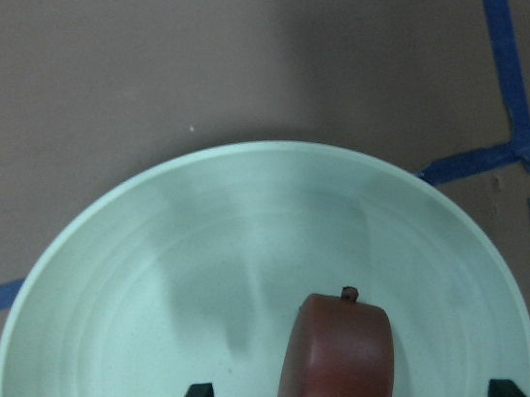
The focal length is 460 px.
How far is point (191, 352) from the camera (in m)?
0.183
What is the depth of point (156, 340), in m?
0.180
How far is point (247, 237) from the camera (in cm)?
17.5
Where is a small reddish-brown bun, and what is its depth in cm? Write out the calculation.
Position in the image: (337, 371)
Edges: (282, 368), (393, 383)
Apparent size = √((393 - 282)² + (383 - 368)²) = 112 px
Actual size ≈ 3.9 cm
Distance from the camera = focal length × actual size / apparent size = 460 × 3.9 / 112 = 16.0 cm
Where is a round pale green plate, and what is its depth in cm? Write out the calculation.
Position in the image: (146, 289)
Edges: (15, 303), (524, 303)
Apparent size = 524 - 15 = 509 px
Actual size ≈ 17.7 cm
Distance from the camera = focal length × actual size / apparent size = 460 × 17.7 / 509 = 16.0 cm
